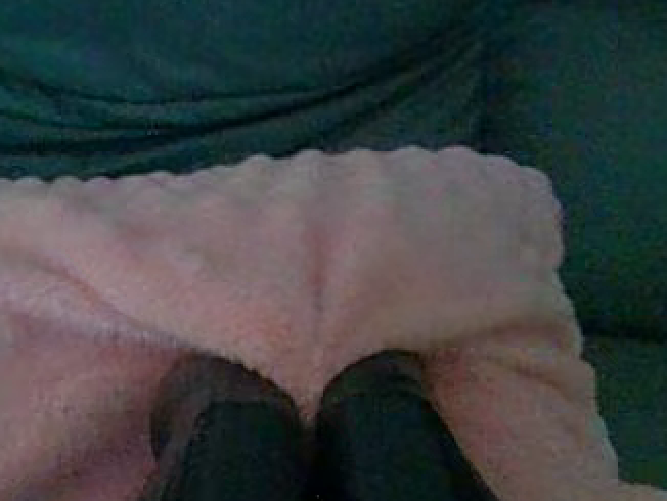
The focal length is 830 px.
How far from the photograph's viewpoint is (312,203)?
0.401 feet

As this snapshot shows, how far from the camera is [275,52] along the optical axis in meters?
0.541

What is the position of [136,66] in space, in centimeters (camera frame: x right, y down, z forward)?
(-12.9, -12.0, 53.2)

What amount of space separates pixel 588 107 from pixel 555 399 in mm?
501

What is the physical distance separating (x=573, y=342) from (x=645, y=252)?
487 millimetres

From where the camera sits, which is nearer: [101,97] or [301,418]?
[301,418]

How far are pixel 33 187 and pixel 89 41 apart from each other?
0.428 meters

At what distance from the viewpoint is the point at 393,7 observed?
551 mm

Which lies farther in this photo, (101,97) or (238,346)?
(101,97)

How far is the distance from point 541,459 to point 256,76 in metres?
0.471

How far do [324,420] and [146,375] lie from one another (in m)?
0.029

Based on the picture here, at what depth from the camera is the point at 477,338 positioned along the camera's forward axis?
4.43 inches

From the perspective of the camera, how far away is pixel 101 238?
113mm

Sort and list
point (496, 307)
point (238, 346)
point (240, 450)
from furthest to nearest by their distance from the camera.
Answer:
point (496, 307)
point (238, 346)
point (240, 450)

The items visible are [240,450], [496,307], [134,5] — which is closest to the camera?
[240,450]

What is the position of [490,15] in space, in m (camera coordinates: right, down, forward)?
(0.104, -0.159, 0.589)

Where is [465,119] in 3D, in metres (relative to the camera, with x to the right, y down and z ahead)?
(0.090, -0.091, 0.599)

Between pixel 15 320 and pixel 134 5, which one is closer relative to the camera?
pixel 15 320

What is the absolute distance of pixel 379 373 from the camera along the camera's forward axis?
87mm

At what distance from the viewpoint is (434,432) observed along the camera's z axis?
7.6 cm

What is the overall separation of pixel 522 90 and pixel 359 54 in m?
0.121

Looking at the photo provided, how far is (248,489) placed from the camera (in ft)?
0.216

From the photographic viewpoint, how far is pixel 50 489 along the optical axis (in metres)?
0.091
